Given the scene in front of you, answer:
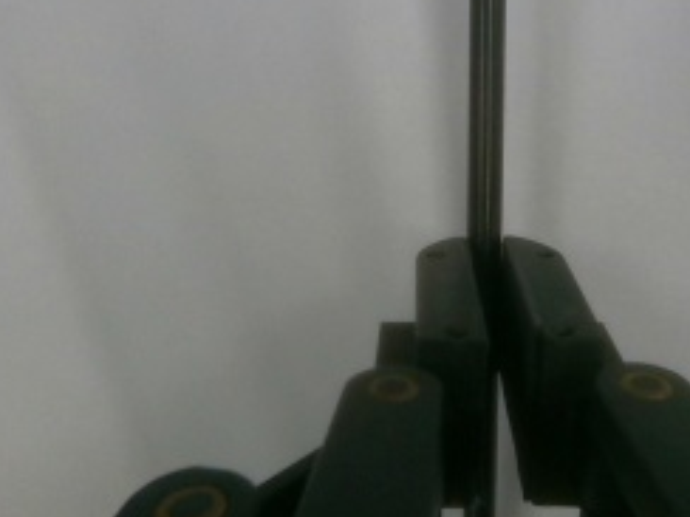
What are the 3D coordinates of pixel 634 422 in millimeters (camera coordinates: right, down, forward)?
(29, 17, 59)

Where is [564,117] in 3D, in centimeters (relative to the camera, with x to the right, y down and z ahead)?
(4.4, -2.8, 11.8)

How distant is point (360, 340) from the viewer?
127mm

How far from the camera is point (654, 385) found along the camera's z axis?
0.06m

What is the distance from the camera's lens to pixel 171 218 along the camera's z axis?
0.13m

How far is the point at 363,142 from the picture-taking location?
0.12 m

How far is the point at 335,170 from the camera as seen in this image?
0.416ft

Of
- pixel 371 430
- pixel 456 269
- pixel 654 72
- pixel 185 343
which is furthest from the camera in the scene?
pixel 185 343

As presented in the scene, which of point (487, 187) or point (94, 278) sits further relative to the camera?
point (94, 278)

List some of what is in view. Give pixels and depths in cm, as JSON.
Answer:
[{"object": "handle", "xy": [482, 77], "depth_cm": 8.4}]

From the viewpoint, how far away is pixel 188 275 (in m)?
0.13

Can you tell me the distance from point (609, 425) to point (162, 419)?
3.97 inches

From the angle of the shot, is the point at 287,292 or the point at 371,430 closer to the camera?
the point at 371,430

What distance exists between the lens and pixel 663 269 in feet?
0.38

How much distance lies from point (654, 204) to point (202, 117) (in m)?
0.09

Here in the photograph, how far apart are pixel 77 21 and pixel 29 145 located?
2.8 cm

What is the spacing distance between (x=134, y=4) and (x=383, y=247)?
7.3 cm

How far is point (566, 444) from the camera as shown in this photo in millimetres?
70
